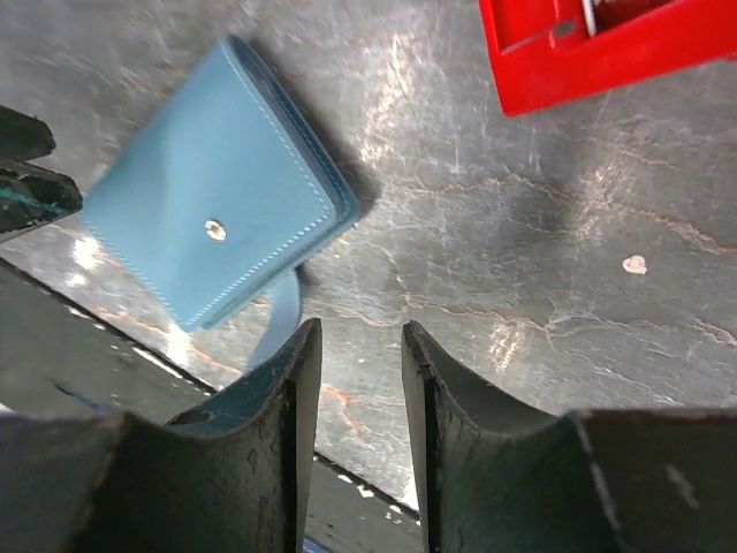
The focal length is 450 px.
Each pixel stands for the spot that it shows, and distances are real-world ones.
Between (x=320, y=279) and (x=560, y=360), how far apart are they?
9.8 cm

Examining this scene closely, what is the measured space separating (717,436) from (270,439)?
0.056 metres

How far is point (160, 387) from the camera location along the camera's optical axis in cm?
25.1

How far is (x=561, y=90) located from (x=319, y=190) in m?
0.084

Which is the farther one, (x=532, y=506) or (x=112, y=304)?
(x=112, y=304)

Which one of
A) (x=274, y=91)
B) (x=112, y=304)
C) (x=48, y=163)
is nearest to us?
(x=274, y=91)

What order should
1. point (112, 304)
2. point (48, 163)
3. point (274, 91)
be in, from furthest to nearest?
point (112, 304), point (48, 163), point (274, 91)

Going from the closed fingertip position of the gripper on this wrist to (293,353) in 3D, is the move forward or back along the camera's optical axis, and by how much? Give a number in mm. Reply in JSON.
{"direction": "back", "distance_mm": 36}

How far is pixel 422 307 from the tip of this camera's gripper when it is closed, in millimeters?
37

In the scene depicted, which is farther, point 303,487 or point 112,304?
point 112,304

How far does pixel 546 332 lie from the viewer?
163 mm

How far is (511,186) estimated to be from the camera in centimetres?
15.0

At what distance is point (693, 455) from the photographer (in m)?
0.032

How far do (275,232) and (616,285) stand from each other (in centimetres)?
12.0

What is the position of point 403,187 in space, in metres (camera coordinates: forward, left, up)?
(0.163, -0.013, 0.033)

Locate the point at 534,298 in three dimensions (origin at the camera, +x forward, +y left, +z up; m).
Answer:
(0.160, -0.060, -0.007)

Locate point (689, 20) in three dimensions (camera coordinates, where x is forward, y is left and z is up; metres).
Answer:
(0.071, -0.051, 0.041)

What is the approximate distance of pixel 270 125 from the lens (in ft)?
0.503

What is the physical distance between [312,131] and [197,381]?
150mm

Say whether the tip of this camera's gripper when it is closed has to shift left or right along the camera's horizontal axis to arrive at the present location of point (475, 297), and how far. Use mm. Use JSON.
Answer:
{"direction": "right", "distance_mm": 42}

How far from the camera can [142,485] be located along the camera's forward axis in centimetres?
3.7

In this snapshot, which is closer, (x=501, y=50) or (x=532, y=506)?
(x=532, y=506)

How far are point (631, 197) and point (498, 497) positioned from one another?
0.390 feet

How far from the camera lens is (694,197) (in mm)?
133

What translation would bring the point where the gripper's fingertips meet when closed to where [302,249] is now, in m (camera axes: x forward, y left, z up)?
(0.020, 0.022, 0.028)

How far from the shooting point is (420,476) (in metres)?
0.106

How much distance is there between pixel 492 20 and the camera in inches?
4.13
